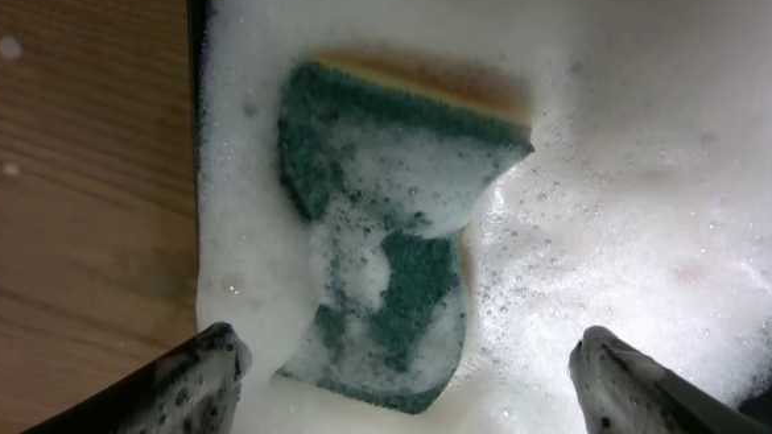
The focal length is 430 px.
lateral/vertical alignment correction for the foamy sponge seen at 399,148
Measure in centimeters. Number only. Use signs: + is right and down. -0.2, -2.5
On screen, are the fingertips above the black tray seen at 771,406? yes
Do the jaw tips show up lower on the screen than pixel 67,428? no
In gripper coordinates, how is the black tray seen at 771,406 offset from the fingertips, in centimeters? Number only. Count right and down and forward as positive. +15.2, +8.4, +5.0
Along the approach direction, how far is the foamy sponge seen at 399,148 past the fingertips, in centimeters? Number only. 6.2
